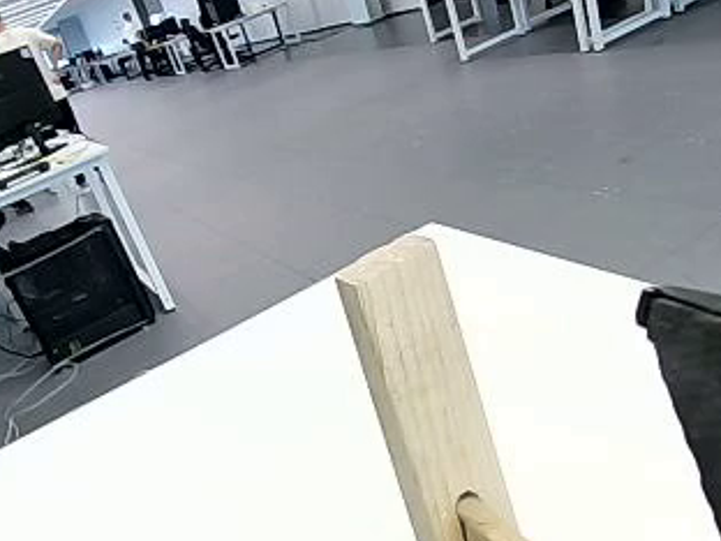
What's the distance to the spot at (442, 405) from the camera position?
about 21.2 centimetres

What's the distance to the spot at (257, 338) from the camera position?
about 74.1 centimetres

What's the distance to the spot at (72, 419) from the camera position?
about 71.4 centimetres

